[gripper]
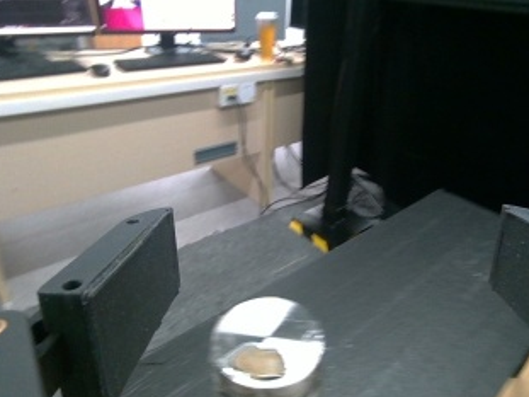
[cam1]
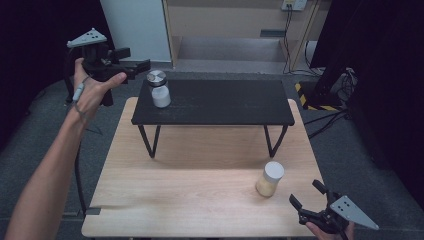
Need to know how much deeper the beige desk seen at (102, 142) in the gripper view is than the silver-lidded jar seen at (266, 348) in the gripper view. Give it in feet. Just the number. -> 4
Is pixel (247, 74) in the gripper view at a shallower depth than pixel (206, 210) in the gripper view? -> yep
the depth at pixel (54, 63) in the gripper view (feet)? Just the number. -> 5
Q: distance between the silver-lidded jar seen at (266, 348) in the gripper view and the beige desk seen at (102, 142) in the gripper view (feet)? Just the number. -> 5
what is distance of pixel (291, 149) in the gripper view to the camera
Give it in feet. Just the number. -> 8
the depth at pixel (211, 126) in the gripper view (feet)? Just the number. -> 6
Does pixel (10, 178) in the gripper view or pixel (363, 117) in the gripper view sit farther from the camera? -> pixel (363, 117) in the gripper view
